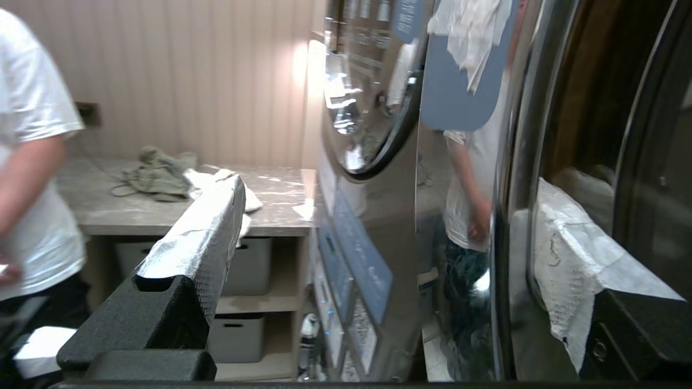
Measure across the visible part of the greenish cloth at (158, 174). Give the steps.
True size: about 17.5 cm
Edges: (154, 199), (162, 151)
Size in the image = sqrt((162 - 154)^2 + (199 - 151)^2) = 49 px
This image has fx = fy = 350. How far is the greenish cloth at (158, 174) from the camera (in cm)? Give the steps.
Distance from the camera = focal length * true size / size in the image = 350 * 17.5 / 49 = 125.0 cm
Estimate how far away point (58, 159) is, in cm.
84.3
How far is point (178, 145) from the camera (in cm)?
141.3
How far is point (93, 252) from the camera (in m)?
1.091
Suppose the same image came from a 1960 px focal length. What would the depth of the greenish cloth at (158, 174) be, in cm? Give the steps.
Distance from the camera = focal length * true size / size in the image = 1960 * 17.5 / 49 = 700.0 cm
